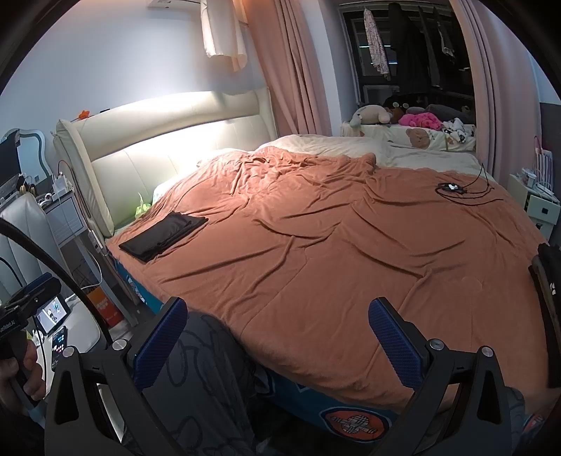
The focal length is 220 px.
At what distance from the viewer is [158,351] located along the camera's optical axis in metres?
0.075

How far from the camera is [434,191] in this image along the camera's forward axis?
1.721ft

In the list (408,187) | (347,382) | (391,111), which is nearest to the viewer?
(347,382)

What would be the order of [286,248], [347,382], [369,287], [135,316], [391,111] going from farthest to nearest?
[391,111], [135,316], [286,248], [369,287], [347,382]

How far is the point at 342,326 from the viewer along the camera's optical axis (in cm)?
25.9

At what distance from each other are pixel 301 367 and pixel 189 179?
788 millimetres

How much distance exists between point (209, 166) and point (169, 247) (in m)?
0.475

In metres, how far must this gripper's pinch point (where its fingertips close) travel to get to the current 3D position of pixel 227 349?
0.177

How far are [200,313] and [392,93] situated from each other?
2.225m

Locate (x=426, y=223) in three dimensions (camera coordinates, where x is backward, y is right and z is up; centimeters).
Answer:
(-40.9, 33.6, 3.3)

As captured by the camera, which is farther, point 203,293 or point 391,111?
point 391,111

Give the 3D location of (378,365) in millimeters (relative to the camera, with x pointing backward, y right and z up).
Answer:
(-202, 117, -146)

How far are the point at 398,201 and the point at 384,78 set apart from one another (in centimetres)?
165.1

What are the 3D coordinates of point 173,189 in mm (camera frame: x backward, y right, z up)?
(-780, -406, 191)

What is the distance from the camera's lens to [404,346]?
70 millimetres

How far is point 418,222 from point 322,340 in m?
0.348

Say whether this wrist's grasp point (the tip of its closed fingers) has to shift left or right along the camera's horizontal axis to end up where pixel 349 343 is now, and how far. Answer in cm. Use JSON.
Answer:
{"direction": "right", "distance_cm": 8.7}

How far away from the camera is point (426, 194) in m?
0.515

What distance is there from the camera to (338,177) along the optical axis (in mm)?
694

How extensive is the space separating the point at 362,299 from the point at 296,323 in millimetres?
99

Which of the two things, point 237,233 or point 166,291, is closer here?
point 166,291

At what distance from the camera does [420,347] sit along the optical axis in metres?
0.064

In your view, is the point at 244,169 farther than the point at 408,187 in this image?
Yes

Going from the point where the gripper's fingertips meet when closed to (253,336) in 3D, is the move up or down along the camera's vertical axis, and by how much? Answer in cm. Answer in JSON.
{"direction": "down", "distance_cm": 9.4}

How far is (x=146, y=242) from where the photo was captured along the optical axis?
1.735 ft

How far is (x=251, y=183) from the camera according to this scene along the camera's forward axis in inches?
31.39

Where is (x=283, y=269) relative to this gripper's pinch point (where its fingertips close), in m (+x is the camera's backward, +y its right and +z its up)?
(-0.241, 0.009, -0.017)
